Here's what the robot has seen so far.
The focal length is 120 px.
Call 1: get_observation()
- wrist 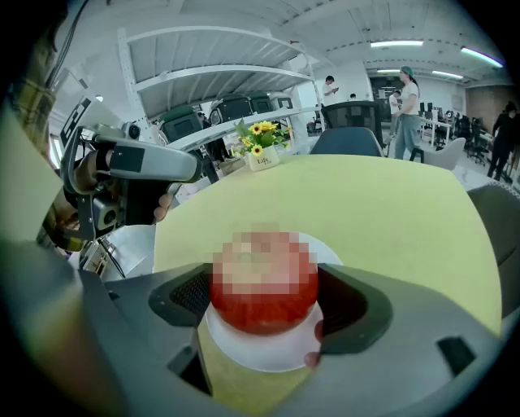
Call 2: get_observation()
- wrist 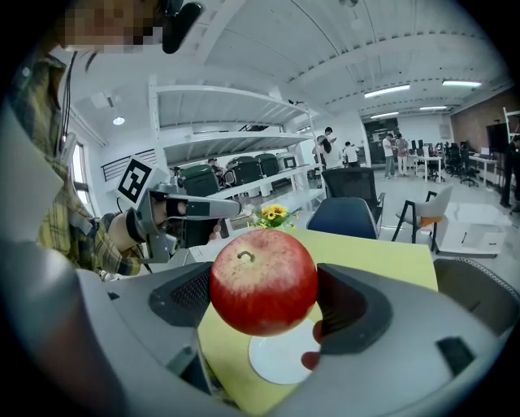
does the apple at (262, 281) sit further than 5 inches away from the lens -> No
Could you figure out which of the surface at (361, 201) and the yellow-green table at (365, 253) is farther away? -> The surface at (361, 201)
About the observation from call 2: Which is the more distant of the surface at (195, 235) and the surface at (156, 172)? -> The surface at (195, 235)
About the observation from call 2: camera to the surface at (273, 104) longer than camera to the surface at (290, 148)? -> No
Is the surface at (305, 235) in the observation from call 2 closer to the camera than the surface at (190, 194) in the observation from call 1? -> Yes
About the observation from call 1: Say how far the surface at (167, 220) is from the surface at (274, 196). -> 14.8 inches
